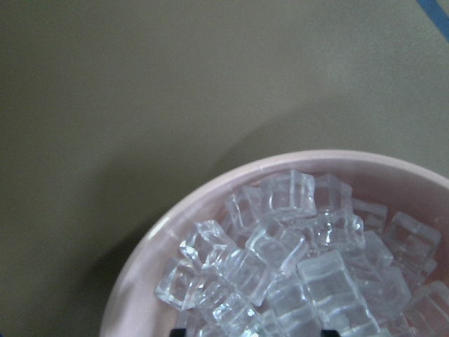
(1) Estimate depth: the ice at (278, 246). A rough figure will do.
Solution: Looks like 17cm.
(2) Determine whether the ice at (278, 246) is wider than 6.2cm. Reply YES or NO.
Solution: NO.
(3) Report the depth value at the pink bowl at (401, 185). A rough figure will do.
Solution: About 15cm from the camera.
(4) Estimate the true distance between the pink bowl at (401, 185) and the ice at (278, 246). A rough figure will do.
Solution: Somewhere around 7cm.
